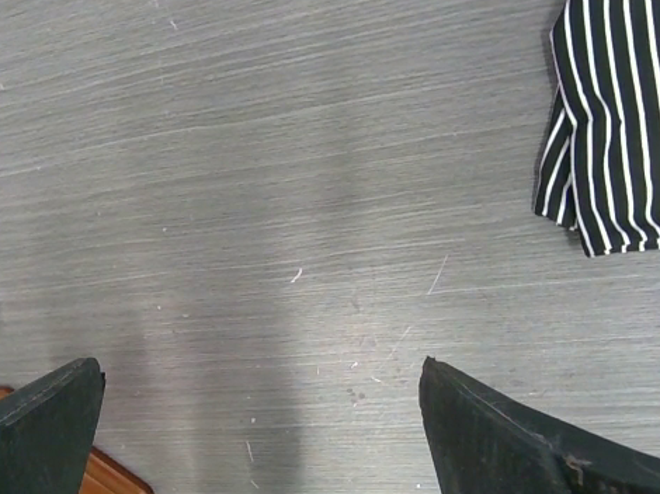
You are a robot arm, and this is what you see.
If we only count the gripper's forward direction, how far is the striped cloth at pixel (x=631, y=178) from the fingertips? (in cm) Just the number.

16.5

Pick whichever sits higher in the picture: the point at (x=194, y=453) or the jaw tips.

the jaw tips

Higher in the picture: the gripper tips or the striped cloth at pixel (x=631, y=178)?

the striped cloth at pixel (x=631, y=178)

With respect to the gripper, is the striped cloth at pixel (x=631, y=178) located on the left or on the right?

right

